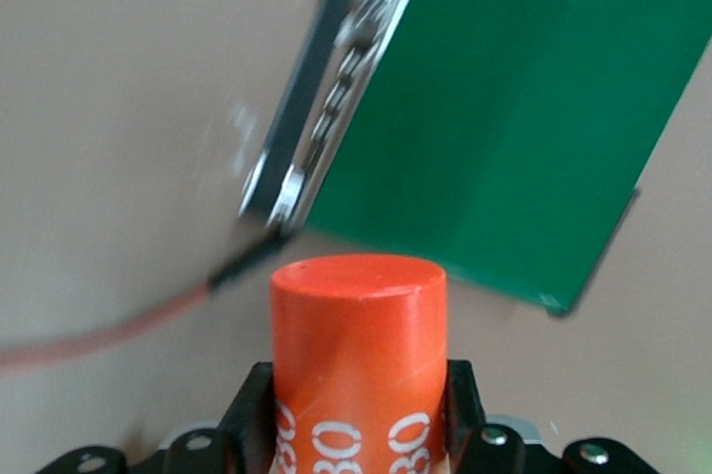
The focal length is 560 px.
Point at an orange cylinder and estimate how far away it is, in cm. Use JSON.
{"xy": [359, 319], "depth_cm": 12.5}
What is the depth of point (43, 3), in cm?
24.6
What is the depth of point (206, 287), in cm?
30.1
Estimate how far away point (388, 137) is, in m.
0.236
